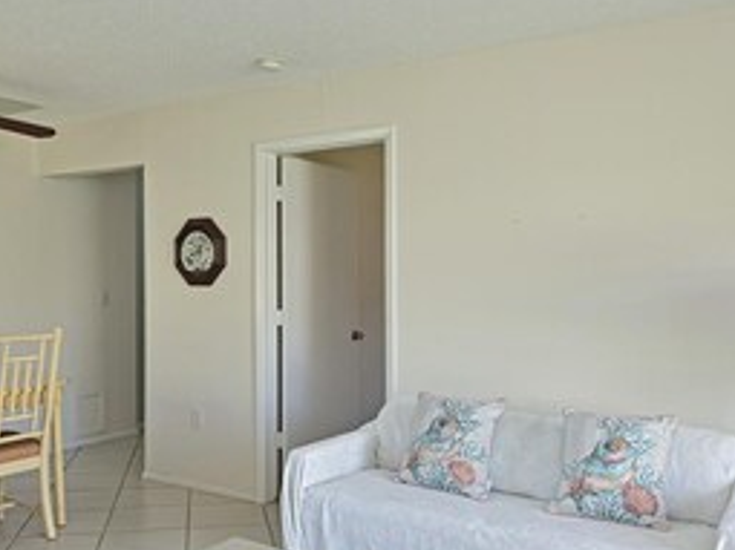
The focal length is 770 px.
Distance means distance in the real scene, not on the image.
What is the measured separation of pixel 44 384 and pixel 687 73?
10.6 ft

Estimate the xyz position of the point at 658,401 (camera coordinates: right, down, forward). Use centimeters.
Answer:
(117, 51, 308)

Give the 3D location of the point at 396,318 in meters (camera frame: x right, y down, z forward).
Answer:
(0.14, 0.21, 3.78)

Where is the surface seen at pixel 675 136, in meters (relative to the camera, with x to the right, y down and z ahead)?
(1.23, -0.56, 3.07)

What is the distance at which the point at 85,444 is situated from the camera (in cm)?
557

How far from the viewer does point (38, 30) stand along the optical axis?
3.22 metres

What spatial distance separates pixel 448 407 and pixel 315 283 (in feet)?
5.53

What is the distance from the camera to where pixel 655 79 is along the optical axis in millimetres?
3104

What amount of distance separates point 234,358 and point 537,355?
6.02ft

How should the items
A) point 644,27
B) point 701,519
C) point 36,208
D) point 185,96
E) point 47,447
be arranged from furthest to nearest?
point 36,208
point 185,96
point 47,447
point 644,27
point 701,519

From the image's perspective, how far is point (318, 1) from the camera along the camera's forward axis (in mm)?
2919

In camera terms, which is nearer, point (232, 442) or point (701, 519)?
point (701, 519)

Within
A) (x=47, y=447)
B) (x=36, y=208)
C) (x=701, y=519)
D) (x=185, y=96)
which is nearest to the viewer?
(x=701, y=519)

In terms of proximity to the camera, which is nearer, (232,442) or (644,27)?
(644,27)

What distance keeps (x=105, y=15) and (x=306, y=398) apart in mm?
2440

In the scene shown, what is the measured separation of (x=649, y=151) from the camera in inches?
123

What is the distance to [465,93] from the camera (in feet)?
11.7

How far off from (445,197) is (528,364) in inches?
34.4

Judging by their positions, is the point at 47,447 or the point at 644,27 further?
the point at 47,447

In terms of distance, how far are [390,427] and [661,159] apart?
1.60 m

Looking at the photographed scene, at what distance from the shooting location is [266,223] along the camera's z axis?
4.29m

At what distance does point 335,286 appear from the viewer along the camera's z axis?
4.86 meters

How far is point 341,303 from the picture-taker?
494 centimetres
